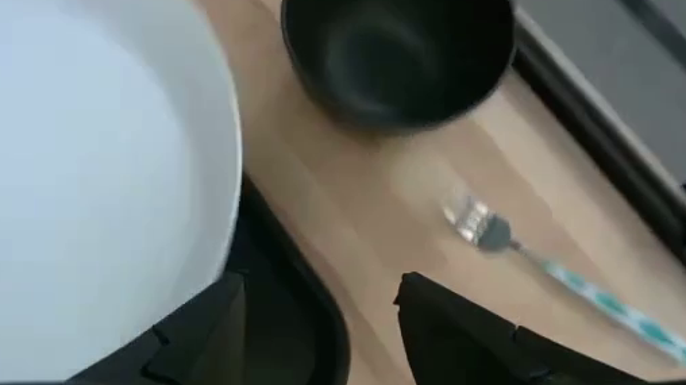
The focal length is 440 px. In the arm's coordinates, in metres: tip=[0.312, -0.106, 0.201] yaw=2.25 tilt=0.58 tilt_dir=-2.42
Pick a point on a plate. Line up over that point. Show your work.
Plate: pixel (22, 169)
Going straight down, the gripper lands at: (314, 314)
Error right in the image ≈ -0.144 m
Error up in the image ≈ 0.066 m
Image right, in the arm's axes = (cos(yaw), sin(yaw)) = (cos(2.25), sin(2.25)) = (-0.628, 0.778)
Image up, in the arm's axes = (-sin(yaw), cos(yaw)) = (-0.778, -0.628)
Move = error right · image right + error up · image up = -0.144 · (-0.628, 0.778) + 0.066 · (-0.778, -0.628) = (0.039, -0.153) m
New position = tip + move = (0.312, -0.106) + (0.039, -0.153) = (0.351, -0.259) m
Distance to move = √(0.039² + (-0.153)²) = 0.158 m
Lined up already (within 0.02 m)? 0.158 ≥ 0.02, so no
